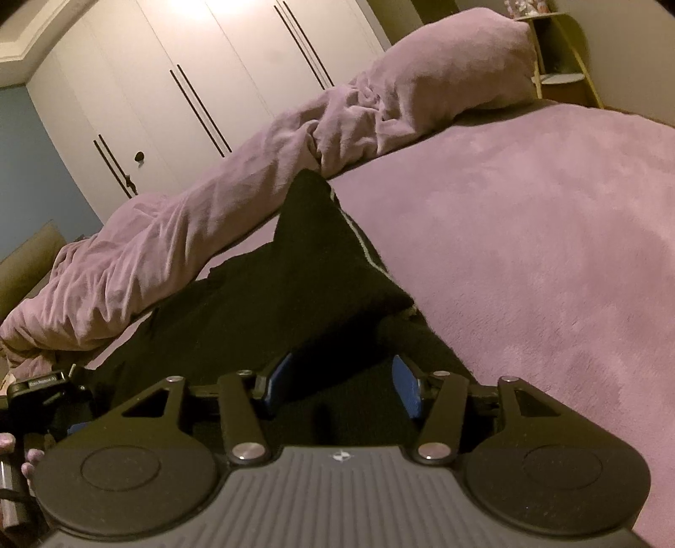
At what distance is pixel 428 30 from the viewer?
38.2cm

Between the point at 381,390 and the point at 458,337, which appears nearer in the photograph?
the point at 381,390

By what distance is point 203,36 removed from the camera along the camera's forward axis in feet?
4.71

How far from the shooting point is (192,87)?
5.344 ft

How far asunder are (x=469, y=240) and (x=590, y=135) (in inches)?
9.71

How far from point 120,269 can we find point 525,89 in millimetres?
839

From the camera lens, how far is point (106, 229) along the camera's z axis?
84.9 centimetres

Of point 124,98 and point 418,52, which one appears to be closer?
point 418,52

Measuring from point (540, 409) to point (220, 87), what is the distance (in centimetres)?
227.2

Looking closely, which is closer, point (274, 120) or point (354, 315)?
point (354, 315)

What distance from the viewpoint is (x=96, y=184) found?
6.031 feet

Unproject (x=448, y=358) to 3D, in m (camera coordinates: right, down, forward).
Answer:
(0.047, 0.032, 0.130)

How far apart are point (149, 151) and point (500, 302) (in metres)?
2.43

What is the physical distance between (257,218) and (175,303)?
0.21 metres

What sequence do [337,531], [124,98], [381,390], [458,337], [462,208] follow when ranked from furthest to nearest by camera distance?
[124,98] → [462,208] → [458,337] → [381,390] → [337,531]

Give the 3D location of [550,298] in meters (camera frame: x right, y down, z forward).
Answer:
(0.118, 0.007, 0.150)

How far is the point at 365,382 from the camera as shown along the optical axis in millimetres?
138

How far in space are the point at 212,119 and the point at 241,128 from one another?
21.9 centimetres

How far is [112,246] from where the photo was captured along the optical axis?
673mm

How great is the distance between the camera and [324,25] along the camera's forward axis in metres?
1.52

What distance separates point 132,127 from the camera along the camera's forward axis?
5.519 feet

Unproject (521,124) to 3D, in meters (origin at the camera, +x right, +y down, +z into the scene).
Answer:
(0.258, -0.232, 0.353)

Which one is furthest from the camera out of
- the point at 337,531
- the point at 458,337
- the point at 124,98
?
the point at 124,98
